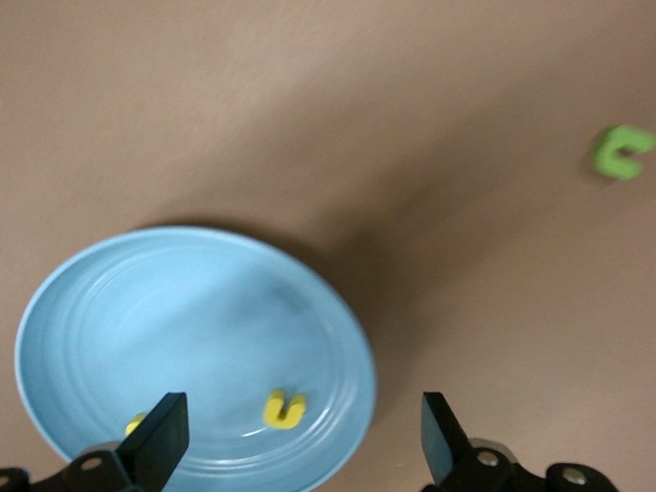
Prompt: Find a blue plate and give the pixel. Return JSON.
Response: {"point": [185, 308]}

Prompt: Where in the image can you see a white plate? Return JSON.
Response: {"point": null}

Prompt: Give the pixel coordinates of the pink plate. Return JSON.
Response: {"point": null}

Prompt: Would you say the point at (393, 453) sits under 10cm away from the camera? Return JSON.
Response: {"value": false}

